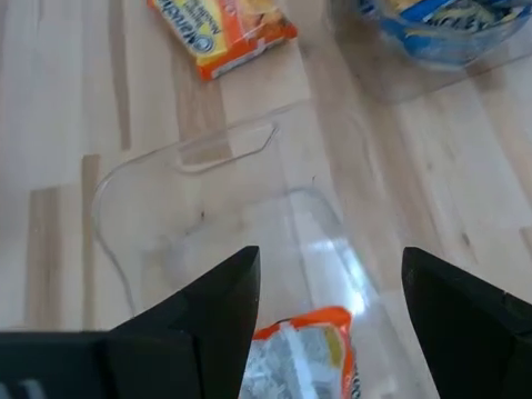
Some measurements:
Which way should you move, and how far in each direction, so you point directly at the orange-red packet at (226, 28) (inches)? Left 3.4 inches, then up 3.5 inches
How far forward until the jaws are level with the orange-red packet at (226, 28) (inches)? ~12.2 inches
